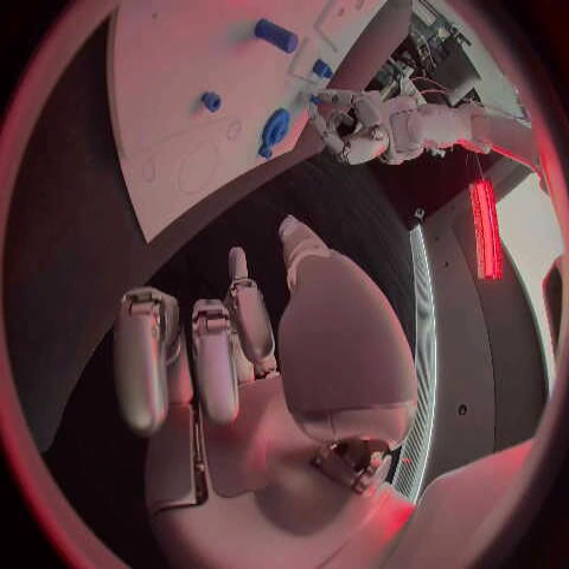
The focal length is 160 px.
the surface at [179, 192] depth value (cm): 17
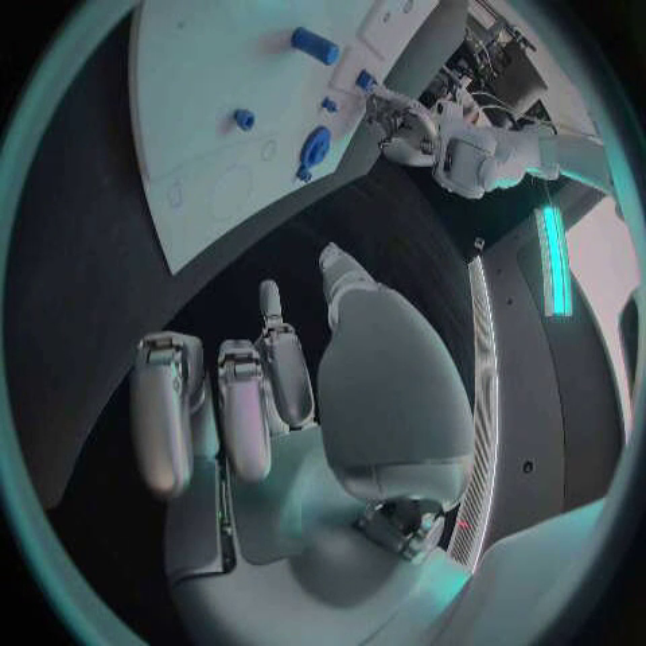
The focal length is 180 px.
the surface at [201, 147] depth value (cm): 11
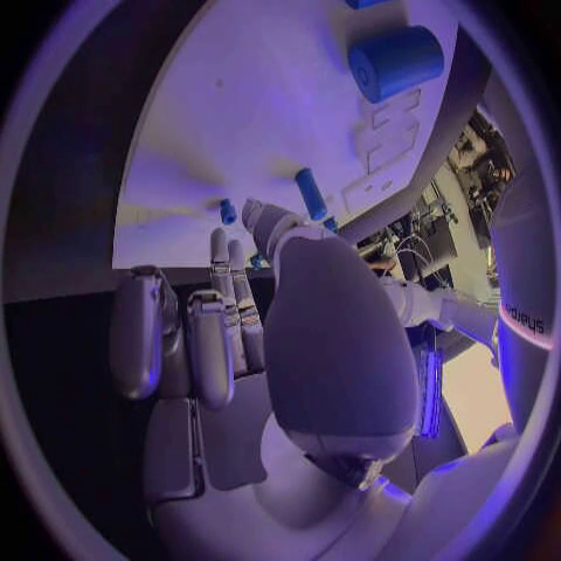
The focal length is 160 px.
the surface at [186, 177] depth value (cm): 10
